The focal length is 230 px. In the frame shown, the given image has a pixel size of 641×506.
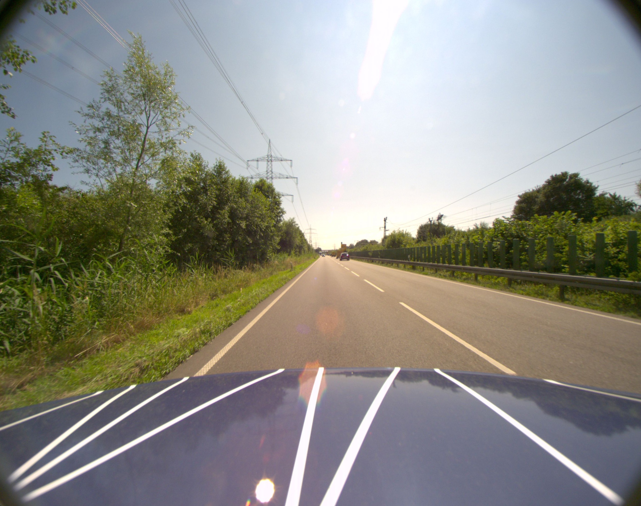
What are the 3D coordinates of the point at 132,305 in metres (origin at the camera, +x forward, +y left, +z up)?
(5.44, 4.58, -1.21)

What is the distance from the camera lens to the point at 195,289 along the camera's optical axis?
294 inches

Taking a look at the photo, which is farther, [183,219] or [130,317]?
[183,219]

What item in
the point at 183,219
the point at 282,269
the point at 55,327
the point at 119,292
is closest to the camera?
the point at 55,327

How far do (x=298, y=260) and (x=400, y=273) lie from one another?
2153cm

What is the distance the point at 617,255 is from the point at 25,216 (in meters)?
17.3

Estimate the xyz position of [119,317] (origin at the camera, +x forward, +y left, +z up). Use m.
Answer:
(5.48, 4.92, -1.50)

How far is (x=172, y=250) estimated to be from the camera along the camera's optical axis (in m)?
12.2

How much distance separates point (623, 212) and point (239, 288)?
1916 inches

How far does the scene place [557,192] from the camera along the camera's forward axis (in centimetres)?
3813

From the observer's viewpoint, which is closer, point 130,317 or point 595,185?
point 130,317

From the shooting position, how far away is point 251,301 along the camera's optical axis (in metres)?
7.38

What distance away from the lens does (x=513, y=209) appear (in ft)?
148

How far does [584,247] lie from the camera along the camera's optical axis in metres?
9.10

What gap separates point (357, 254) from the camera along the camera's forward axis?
51.2m

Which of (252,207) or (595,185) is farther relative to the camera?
(595,185)

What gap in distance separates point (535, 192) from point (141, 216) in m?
58.7

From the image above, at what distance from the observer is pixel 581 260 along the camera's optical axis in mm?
9036

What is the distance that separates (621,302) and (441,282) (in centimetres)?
597

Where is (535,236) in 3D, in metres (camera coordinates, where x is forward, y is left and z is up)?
(11.49, -10.90, 0.99)

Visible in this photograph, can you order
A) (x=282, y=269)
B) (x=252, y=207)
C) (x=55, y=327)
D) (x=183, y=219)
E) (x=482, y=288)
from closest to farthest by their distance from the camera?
(x=55, y=327)
(x=482, y=288)
(x=183, y=219)
(x=252, y=207)
(x=282, y=269)

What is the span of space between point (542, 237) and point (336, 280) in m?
10.5

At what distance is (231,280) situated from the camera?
9528mm
